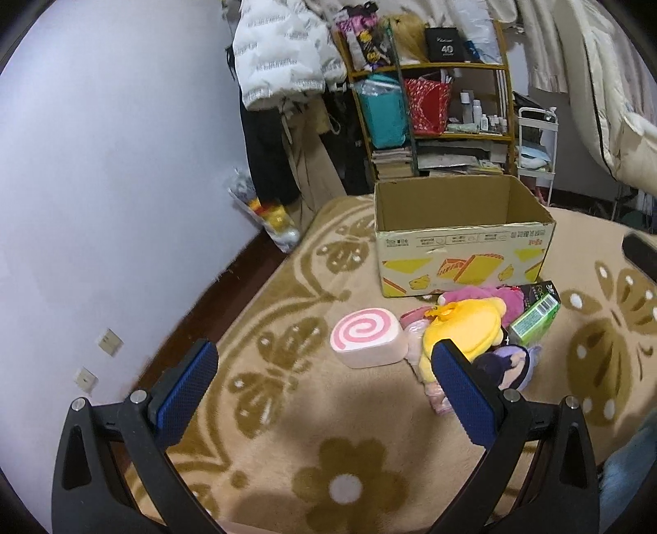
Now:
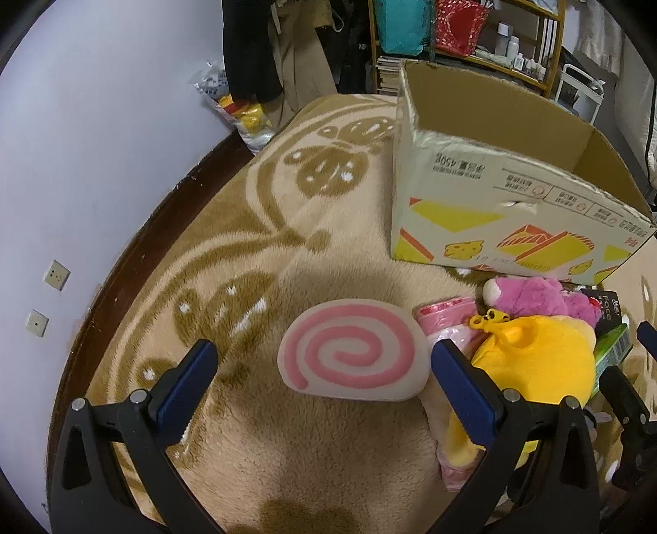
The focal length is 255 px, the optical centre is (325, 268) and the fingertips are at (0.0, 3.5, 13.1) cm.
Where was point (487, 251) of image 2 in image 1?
[433, 280]
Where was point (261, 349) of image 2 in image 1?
[318, 352]
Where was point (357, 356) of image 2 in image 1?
[366, 328]
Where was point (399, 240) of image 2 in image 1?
[385, 284]
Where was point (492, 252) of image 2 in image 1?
[436, 280]
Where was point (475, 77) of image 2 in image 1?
[420, 181]
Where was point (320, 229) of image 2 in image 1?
[345, 289]
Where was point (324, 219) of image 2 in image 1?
[346, 284]
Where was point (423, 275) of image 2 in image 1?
[404, 302]
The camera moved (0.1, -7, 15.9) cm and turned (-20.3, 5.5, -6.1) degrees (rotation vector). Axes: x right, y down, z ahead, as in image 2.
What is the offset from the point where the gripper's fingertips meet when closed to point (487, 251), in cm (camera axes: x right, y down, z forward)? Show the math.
Match in image 1: (433, 280)
Lens distortion: too large to triangulate
Depth by eye ≈ 15.3 cm
Right of the camera ≈ 11.4 cm
Down from the camera ≈ -1.2 cm
From the fingertips = (right, down, depth) - fingertips = (11.4, -1.2, 15.3) - (0.0, 3.5, 13.1) = (11.4, -4.7, 2.2) cm
Would closing now pinch that exact spot? no
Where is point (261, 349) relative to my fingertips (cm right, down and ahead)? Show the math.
Match in image 1: (318, 352)
Lens distortion: small
Without the rotation = (318, 352) rotated by (20.3, -5.5, 6.1) degrees = (290, 257)
Disparity in y = 257 - 349 = -92 px
Pixels from centre = 257 - 268 = -11 px
Depth = (focal length × move down - pixels from centre × move ahead) / disparity = (255 × (-7) - (-11) × 15.9) / (-92) = (-1785 - (-174.9)) / (-92) = -1610.1 / (-92) = 17.5 cm
Right of the camera ≈ -4.6 cm
Down from the camera ≈ 5.9 cm
From the fingertips = (right, down, depth) - fingertips = (-4.6, 5.9, 17.5) - (0.0, 3.5, 13.1) = (-4.6, 2.4, 4.4) cm
Would closing now pinch that exact spot? no
